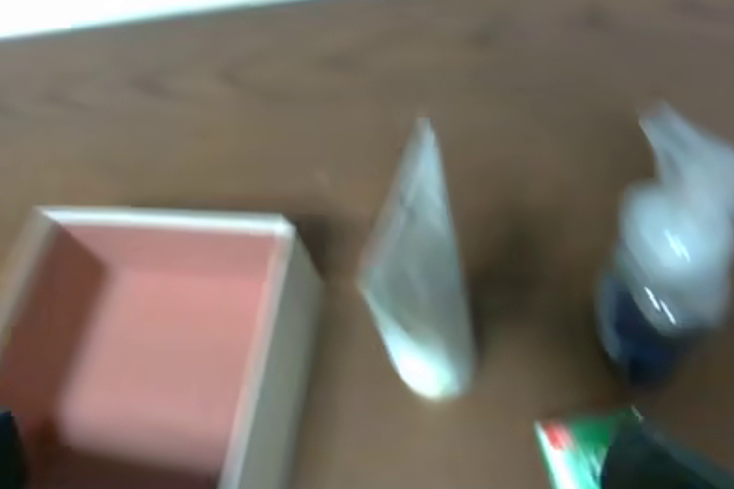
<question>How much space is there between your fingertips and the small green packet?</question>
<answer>29.6 cm</answer>
